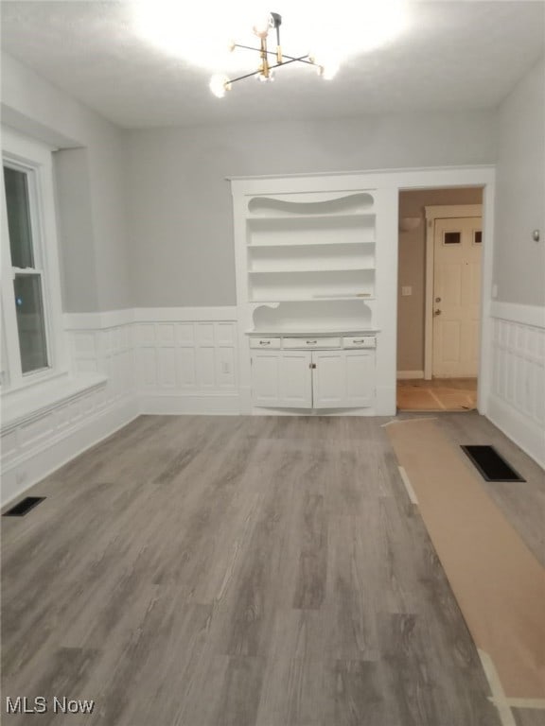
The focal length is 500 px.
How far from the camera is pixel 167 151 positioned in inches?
195

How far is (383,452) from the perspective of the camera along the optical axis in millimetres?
3906

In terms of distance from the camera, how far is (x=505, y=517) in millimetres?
2793

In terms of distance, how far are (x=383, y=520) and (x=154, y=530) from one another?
1.27m

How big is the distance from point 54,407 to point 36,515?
38.6 inches

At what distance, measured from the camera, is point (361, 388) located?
4984 mm

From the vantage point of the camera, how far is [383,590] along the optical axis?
215 cm

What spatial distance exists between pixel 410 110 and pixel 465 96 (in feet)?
1.62

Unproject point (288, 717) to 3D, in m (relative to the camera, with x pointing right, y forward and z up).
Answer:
(0.05, 1.54, -1.09)

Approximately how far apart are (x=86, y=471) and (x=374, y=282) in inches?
125

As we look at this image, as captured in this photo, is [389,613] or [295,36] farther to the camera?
[295,36]

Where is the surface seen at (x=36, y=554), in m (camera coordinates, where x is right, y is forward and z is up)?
(-1.20, 2.53, -0.97)

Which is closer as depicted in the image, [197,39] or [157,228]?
[197,39]

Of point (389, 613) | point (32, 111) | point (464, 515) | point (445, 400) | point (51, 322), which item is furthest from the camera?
point (445, 400)

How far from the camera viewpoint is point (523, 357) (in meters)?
3.97

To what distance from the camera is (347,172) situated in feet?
15.7

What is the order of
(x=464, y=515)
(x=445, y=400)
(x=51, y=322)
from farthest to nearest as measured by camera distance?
(x=445, y=400) → (x=51, y=322) → (x=464, y=515)

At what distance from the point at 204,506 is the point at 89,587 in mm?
912

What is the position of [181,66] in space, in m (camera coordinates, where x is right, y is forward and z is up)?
(-0.65, 3.55, 2.11)

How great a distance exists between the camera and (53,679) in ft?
5.61

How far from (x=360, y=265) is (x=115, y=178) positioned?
2.54 metres

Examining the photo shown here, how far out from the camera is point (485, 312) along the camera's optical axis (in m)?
4.84
